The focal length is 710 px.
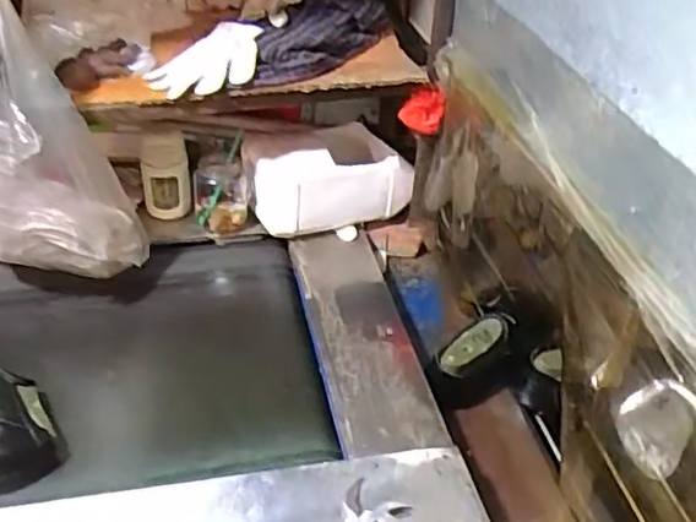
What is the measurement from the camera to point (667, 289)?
62.9 cm

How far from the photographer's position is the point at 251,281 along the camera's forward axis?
1.135 meters

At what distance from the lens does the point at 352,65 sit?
107.7 cm

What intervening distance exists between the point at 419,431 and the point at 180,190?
0.578 metres

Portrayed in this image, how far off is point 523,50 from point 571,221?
0.212 m

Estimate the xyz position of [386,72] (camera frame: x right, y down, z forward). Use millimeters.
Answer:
(56, -271, 1031)

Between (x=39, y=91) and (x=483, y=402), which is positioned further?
(x=483, y=402)

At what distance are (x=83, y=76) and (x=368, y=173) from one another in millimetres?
447

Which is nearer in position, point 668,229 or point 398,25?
point 668,229

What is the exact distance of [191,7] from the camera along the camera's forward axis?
1.135 metres

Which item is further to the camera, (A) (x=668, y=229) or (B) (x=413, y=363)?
(B) (x=413, y=363)

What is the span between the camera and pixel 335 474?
79.4cm

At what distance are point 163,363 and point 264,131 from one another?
0.464 m

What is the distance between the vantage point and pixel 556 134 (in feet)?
2.662

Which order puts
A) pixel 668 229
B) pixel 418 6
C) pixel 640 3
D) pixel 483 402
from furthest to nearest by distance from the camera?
1. pixel 418 6
2. pixel 483 402
3. pixel 640 3
4. pixel 668 229

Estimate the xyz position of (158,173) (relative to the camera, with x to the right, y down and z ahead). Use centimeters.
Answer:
(-30.3, -14.0, 114.4)

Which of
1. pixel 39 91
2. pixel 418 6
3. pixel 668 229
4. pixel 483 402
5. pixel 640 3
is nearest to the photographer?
pixel 668 229

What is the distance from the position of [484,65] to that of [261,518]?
0.632m

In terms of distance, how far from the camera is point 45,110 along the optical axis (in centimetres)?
90.8

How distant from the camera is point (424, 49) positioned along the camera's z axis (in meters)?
1.143

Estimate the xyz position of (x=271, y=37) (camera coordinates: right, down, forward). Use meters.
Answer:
(-0.111, -0.323, 1.033)

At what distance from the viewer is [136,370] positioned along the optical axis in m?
0.969

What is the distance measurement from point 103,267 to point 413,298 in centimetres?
49.3
